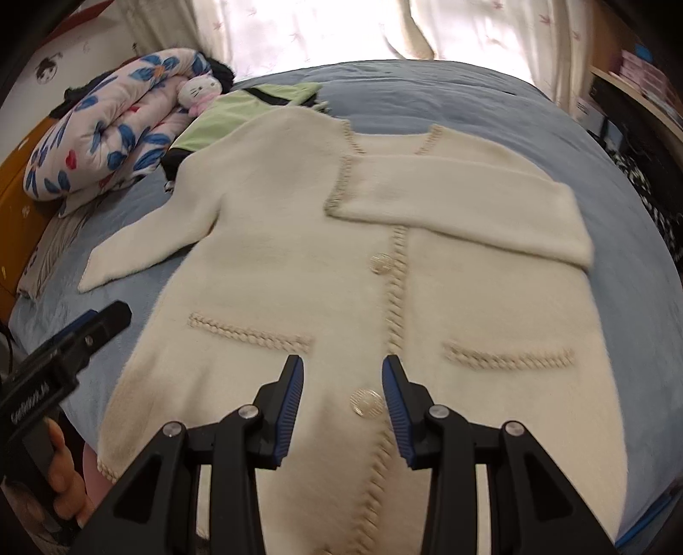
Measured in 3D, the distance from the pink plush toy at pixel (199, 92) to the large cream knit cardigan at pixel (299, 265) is 881 mm.
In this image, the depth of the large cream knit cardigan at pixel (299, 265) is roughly 274 mm.
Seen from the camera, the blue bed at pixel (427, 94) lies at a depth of 517 mm.
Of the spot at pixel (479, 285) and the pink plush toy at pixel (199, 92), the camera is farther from the pink plush toy at pixel (199, 92).
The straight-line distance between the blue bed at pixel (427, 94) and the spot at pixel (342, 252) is 587 mm.
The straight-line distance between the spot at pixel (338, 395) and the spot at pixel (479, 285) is 170 mm.
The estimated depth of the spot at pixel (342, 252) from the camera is 277 mm.
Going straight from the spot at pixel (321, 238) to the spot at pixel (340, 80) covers 722 mm.
